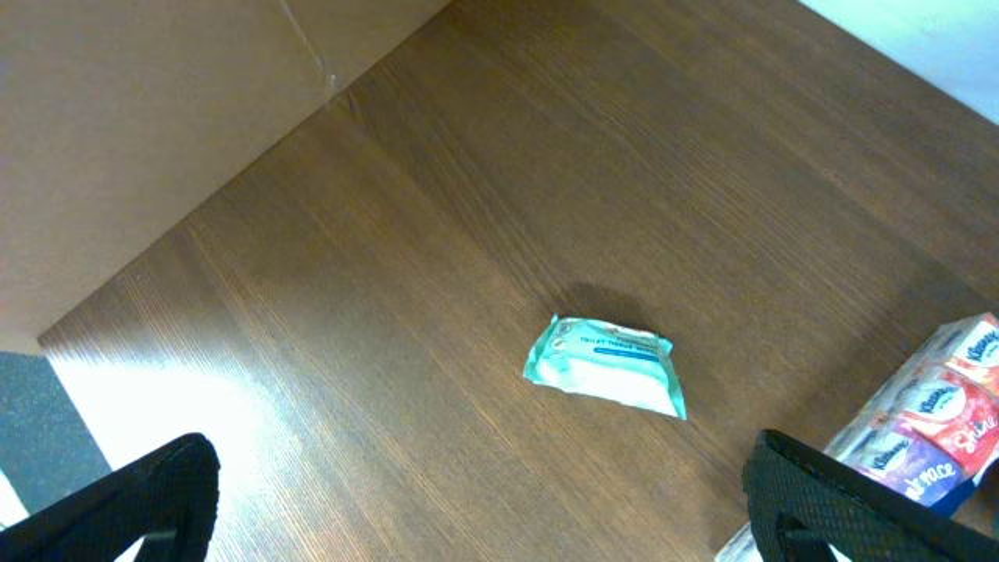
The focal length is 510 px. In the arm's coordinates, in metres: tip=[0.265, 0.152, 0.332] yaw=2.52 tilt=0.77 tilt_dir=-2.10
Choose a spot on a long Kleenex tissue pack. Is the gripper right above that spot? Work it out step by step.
Long Kleenex tissue pack: pixel (917, 442)
Going straight down, the gripper lands at: (536, 449)
Offset right in the picture ≈ 0.260 m
Offset up in the picture ≈ 0.007 m
Picture right, in the arm's axes = (cos(yaw), sin(yaw)) = (cos(2.52), sin(2.52)) = (-0.813, 0.582)
Picture up, in the arm's axes = (-sin(yaw), cos(yaw)) = (-0.582, -0.813)
Move = offset right * picture right + offset up * picture up = 0.260 * (-0.813, 0.582) + 0.007 * (-0.582, -0.813) = (-0.215, 0.146) m
New position = tip + move = (0.265, 0.152) + (-0.215, 0.146) = (0.050, 0.298) m
Distance to move = sqrt((-0.215)^2 + 0.146^2) = 0.260 m
Lined up (within 0.02 m)? 0.260 >= 0.02, so no
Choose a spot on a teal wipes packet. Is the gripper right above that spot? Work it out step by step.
Teal wipes packet: pixel (601, 359)
Going straight down, the gripper lands at: (536, 449)
Offset right in the picture ≈ 0.052 m
Offset up in the picture ≈ 0.067 m
Picture right, in the arm's axes = (cos(yaw), sin(yaw)) = (cos(2.52), sin(2.52)) = (-0.813, 0.582)
Picture up, in the arm's axes = (-sin(yaw), cos(yaw)) = (-0.582, -0.813)
Move = offset right * picture right + offset up * picture up = 0.052 * (-0.813, 0.582) + 0.067 * (-0.582, -0.813) = (-0.081, -0.024) m
New position = tip + move = (0.265, 0.152) + (-0.081, -0.024) = (0.184, 0.128) m
Distance to move = sqrt((-0.081)^2 + (-0.024)^2) = 0.084 m
Lined up (within 0.02 m)? 0.084 >= 0.02, so no
